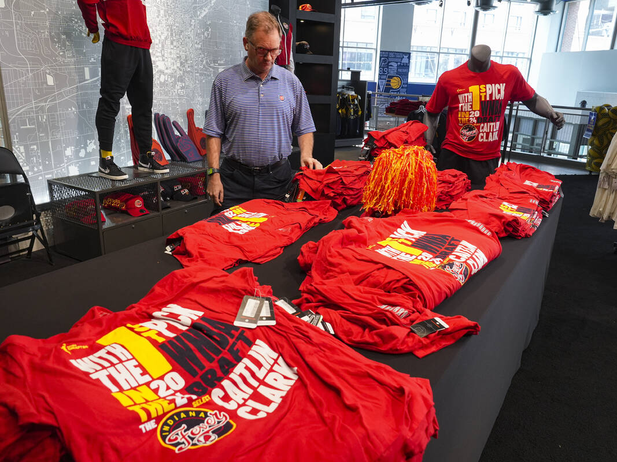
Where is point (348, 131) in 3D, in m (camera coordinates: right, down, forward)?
(0.84, -2.06, 9.31)

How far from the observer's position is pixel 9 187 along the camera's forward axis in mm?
3191

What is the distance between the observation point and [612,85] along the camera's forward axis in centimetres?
972

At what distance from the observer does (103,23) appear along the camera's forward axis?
3.34 meters

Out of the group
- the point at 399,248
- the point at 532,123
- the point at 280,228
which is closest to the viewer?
the point at 399,248

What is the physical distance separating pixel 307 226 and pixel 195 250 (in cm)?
52

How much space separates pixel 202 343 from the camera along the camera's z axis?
0.92 meters

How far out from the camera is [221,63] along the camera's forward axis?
517 centimetres

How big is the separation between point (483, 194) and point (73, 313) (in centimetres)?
178

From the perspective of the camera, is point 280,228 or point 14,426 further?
point 280,228

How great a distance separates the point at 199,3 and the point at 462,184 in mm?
3672

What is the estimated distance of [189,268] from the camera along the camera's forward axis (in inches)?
45.9

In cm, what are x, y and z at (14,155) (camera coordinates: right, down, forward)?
(-226, -58, 347)

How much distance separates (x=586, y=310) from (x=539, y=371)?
1.00 meters

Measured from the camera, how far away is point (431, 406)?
806mm

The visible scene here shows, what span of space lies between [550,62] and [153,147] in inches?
419

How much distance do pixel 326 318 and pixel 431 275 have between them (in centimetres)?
33

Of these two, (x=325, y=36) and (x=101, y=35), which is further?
(x=325, y=36)

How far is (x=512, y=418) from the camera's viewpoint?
6.80 ft

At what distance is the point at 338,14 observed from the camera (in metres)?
5.74

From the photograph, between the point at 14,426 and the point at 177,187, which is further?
the point at 177,187

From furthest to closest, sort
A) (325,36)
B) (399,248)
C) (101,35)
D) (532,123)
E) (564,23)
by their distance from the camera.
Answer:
(564,23) > (532,123) > (325,36) > (101,35) > (399,248)

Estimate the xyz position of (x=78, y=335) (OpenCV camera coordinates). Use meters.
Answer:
(-0.47, 0.21, 0.92)
